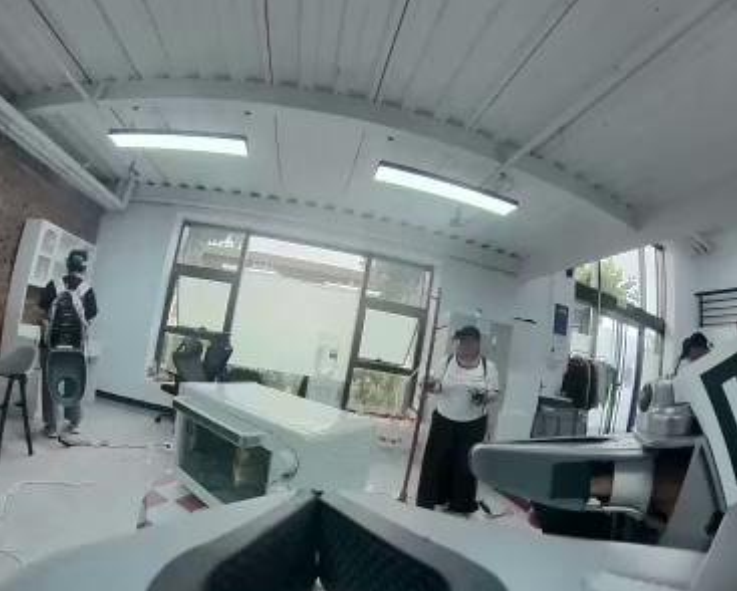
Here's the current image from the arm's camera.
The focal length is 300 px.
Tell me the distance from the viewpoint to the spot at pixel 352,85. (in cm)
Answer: I'd estimate 196.8cm.
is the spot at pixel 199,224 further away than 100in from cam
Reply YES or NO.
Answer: YES
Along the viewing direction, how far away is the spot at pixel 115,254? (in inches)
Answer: Its depth is about 121.9in.
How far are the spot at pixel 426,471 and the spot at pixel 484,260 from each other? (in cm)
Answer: Roughly 307.3cm in a straight line.
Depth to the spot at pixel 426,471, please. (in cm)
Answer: 223.4cm, roughly.
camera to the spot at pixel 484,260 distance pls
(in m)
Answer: Around 4.346m.
